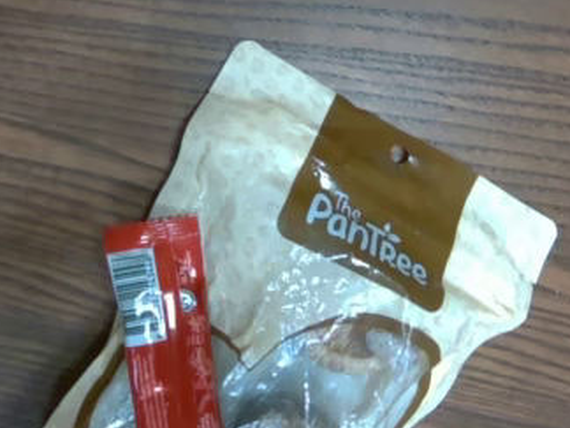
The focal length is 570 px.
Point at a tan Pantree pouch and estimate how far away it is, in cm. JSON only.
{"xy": [377, 252], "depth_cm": 20.7}
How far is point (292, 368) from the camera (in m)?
0.208
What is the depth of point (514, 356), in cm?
24.4
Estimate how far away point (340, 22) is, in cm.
22.9
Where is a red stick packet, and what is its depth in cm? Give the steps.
Location: (153, 249)
Endpoints: (128, 369), (212, 357)
Span in the image = sqrt((212 - 128)^2 + (369 - 357)^2) = 85 px
Real span ≈ 2.8 cm
Depth = focal length * real span / span in the image = 570 * 2.8 / 85 = 18.8 cm
